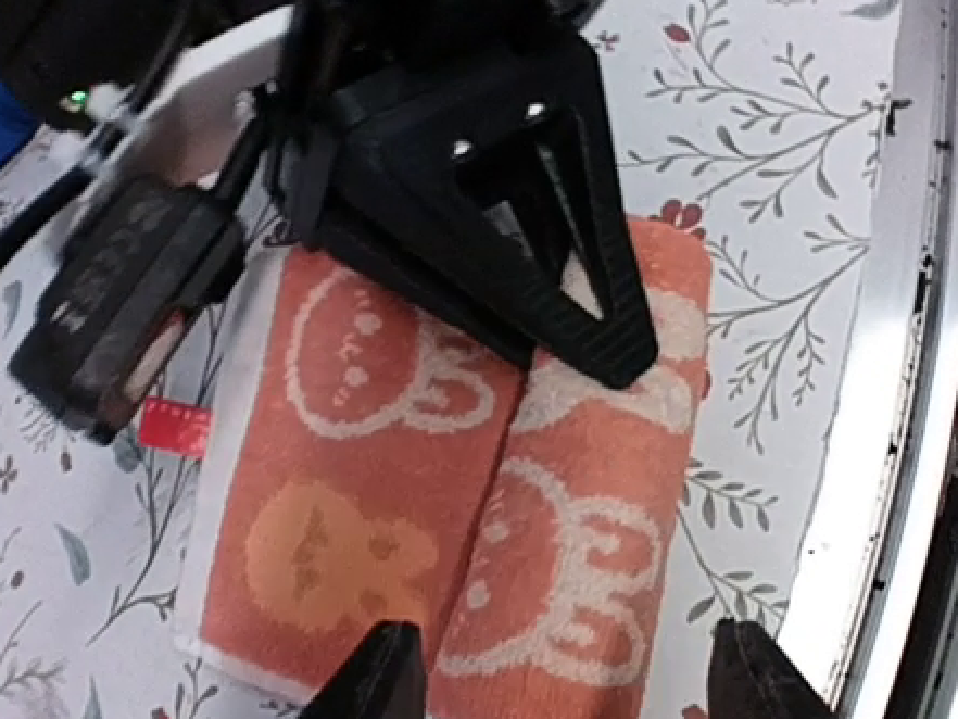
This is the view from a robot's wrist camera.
the roll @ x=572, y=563 separation from fingertips (cm) ... 4.2
